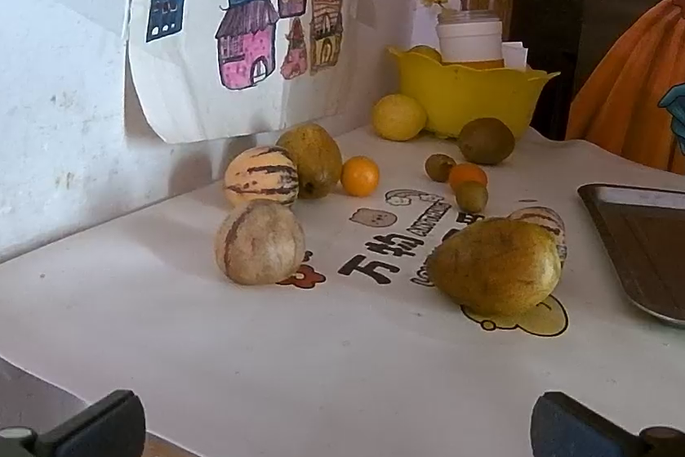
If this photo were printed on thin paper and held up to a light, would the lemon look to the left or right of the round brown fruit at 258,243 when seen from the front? right
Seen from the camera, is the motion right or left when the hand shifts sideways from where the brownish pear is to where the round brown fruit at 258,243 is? left
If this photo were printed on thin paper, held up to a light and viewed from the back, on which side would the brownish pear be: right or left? left
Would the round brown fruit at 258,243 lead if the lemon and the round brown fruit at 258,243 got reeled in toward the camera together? yes
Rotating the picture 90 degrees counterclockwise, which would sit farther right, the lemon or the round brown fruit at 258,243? the round brown fruit
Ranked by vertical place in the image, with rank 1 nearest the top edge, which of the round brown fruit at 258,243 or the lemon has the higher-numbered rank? the round brown fruit
